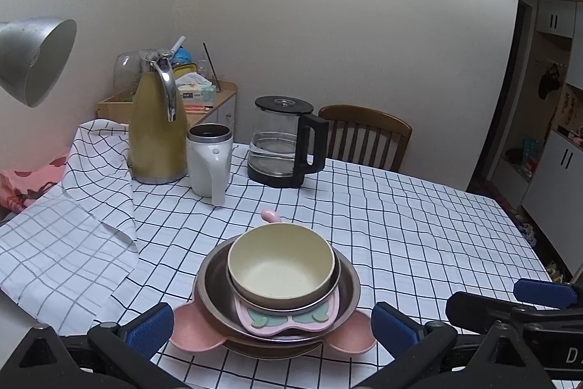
If the picture were rotated 270 degrees clockwise, would the white mug appear above or below the grey desk lamp? above
If the hand sits mid-frame, which side of it, right or left, has more room to spare because of the grey desk lamp? right
Should the photographer's focus distance for the grey desk lamp be set farther or nearer compared with that for the white mug? nearer
If a torch held at the camera lights two identical objects, which ends up lit more weakly, the white mug or the grey desk lamp? the white mug
